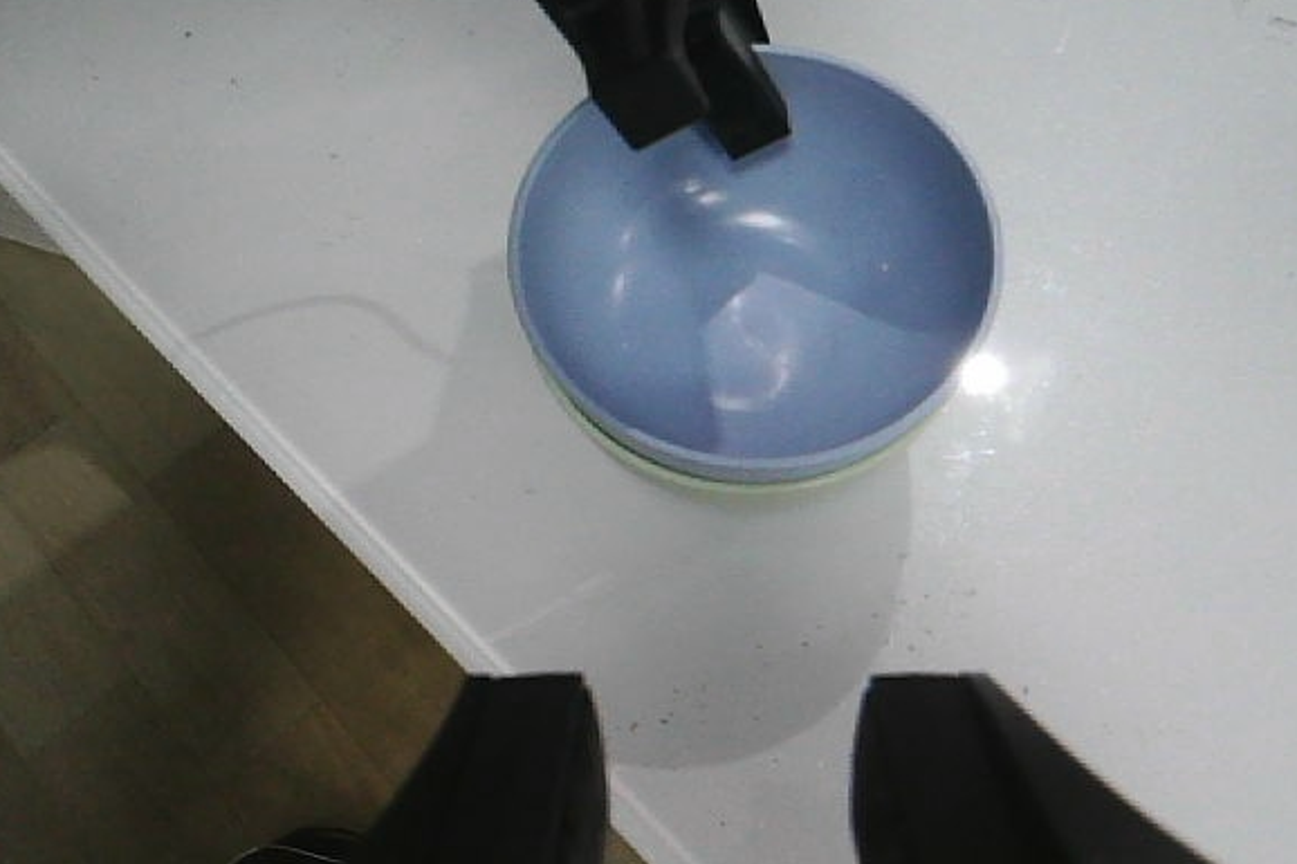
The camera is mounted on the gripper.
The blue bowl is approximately 137 millimetres in width.
